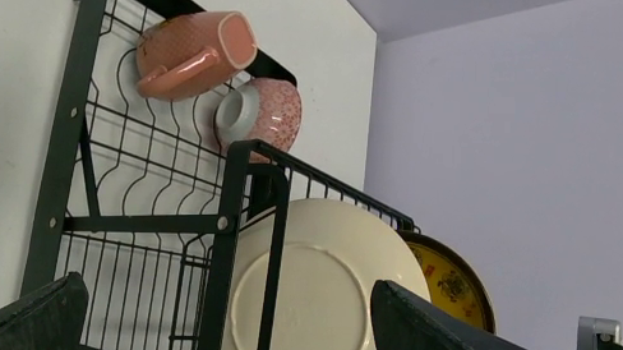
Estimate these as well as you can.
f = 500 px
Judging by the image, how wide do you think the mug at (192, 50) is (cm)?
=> It's about 7.5 cm across.
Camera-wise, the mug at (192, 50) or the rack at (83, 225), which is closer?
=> Pretty sure it's the rack.
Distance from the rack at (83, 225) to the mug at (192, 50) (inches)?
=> About 7.7 in, straight-line.
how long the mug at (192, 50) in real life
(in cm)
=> Around 11.9 cm, longest side.
